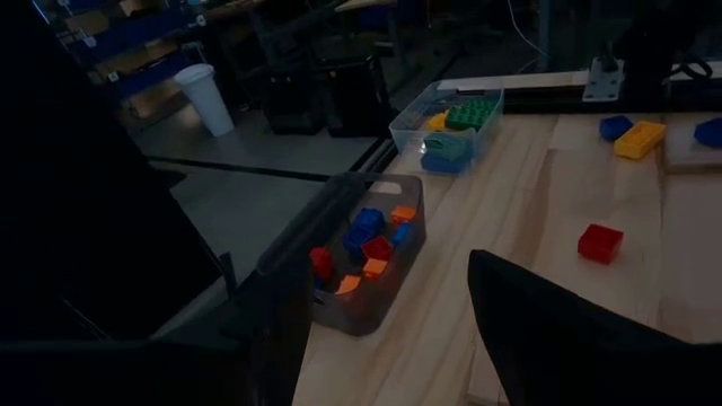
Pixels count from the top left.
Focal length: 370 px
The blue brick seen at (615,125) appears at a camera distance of 21 in.
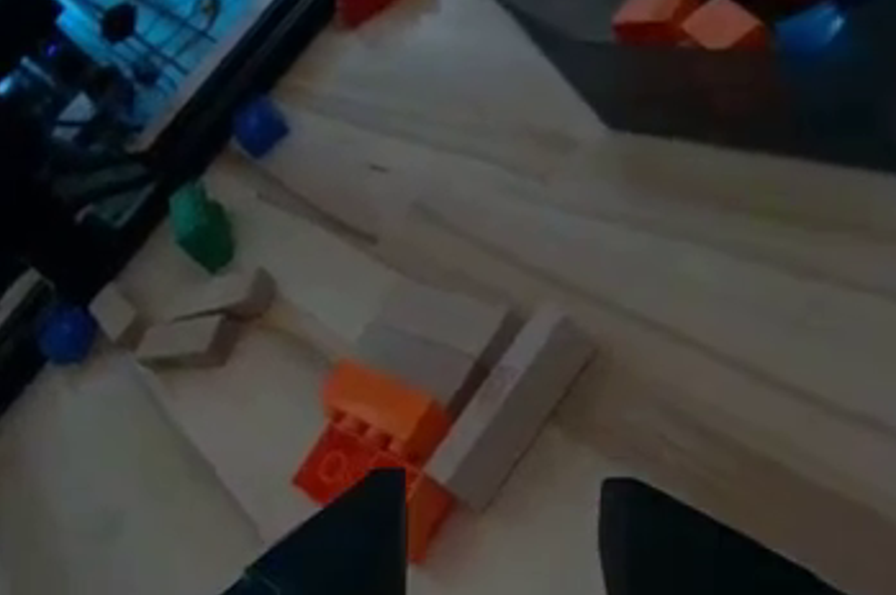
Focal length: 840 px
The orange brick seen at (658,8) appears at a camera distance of 14 in.
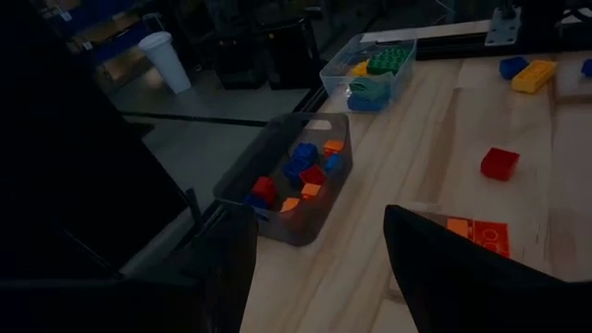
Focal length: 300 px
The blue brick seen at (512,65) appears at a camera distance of 20 in.
